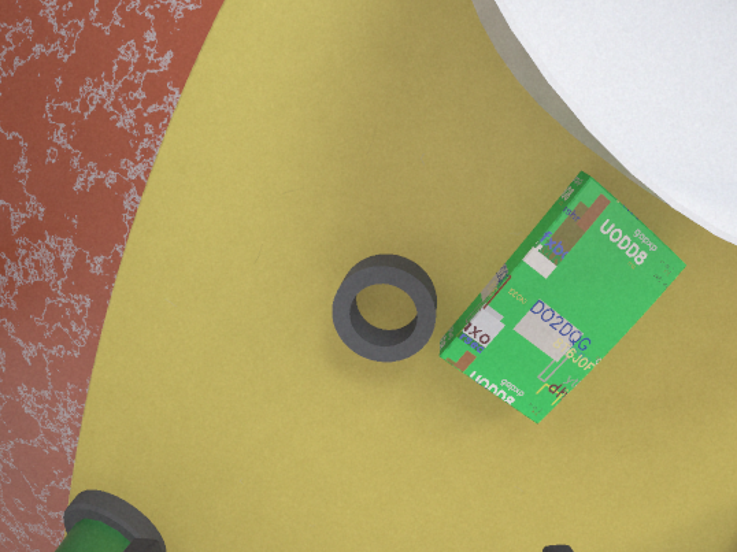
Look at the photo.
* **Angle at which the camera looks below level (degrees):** 69
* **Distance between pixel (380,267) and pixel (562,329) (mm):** 90
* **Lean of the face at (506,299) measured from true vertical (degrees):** 90
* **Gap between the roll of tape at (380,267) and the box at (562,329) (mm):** 9
